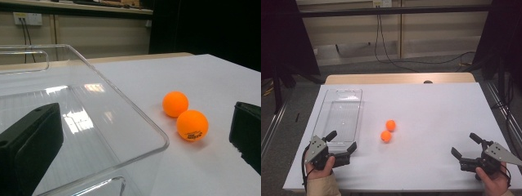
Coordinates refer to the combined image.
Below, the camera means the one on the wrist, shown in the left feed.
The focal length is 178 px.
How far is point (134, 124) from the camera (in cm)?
15.0
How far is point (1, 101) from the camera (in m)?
0.266
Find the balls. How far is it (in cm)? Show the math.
Location: (175, 103)
Endpoints: (163, 111), (184, 96)
Size in pixels = sqrt((184 - 163)^2 + (111 - 96)^2) = 26 px
Real size: about 3.9 cm
Distance = focal length * real size / size in pixels = 178 * 3.9 / 26 = 26.7 cm
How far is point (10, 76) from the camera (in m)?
0.278
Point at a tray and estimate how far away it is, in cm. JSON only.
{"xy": [147, 126], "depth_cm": 13.3}
